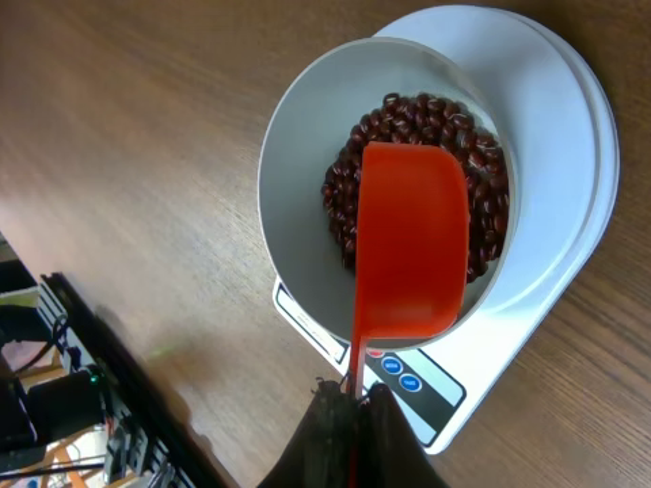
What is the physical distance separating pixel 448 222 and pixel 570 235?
9.8 centimetres

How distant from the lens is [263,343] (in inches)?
14.12

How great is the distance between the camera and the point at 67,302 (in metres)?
0.587

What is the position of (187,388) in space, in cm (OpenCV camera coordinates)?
(-13.5, 14.3, 44.6)

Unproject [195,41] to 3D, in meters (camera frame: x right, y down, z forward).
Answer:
(-0.104, -0.165, 0.366)

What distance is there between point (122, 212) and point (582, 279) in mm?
444

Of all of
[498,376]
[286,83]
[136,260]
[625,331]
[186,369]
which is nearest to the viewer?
[625,331]

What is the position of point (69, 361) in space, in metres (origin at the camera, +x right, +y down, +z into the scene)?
(-0.310, 0.143, 0.562)

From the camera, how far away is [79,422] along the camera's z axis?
47.7 cm

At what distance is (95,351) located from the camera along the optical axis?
53.0 centimetres

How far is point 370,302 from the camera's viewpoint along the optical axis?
0.314 ft

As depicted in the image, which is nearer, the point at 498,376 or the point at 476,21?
the point at 476,21

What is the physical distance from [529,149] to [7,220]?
81.4 cm

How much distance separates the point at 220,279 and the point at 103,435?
26.3cm

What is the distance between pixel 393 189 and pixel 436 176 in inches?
0.44

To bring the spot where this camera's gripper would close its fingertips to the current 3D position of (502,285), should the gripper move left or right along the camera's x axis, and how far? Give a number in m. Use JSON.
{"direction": "right", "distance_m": 0.069}

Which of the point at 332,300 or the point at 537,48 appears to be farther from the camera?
the point at 332,300

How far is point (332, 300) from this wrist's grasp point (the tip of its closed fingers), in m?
0.111

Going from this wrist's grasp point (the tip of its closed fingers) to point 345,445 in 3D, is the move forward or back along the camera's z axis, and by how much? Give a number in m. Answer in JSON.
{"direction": "back", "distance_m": 0.022}

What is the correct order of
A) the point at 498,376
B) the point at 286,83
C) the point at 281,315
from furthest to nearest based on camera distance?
1. the point at 281,315
2. the point at 286,83
3. the point at 498,376

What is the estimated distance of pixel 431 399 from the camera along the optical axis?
23.8 centimetres

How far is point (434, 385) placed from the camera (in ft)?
0.773

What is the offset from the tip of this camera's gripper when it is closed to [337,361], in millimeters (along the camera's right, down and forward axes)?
(0, 42, 193)

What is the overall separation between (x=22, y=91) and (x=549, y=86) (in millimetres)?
691

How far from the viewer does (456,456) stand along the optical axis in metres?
0.255

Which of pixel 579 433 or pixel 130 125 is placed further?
pixel 130 125

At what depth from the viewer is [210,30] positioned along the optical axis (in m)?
0.351
